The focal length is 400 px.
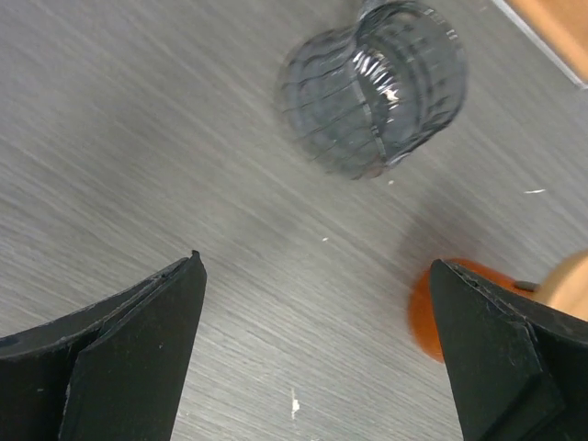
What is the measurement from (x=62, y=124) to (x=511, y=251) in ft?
1.22

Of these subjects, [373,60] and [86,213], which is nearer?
[86,213]

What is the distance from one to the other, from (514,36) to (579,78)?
3.43 inches

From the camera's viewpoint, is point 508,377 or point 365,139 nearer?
point 508,377

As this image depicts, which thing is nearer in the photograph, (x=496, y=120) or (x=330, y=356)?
(x=330, y=356)

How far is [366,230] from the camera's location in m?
0.31

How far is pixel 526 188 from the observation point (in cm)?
36.2

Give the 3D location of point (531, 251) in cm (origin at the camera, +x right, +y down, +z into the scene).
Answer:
(23.0, 3.0, 36.4)

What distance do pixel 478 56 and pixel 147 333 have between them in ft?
1.19

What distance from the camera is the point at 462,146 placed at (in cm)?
34.0

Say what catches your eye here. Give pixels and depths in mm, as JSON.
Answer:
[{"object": "ribbed dripper", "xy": [374, 87], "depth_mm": 306}, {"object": "carafe", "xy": [333, 96], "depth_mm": 232}]

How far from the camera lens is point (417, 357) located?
1.077ft

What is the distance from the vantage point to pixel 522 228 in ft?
1.18

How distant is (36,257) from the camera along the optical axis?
0.25 metres

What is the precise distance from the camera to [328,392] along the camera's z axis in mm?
306

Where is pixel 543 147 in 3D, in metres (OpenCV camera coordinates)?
(0.245, -0.072, 0.368)

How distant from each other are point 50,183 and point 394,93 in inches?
9.56

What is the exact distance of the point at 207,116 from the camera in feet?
0.92
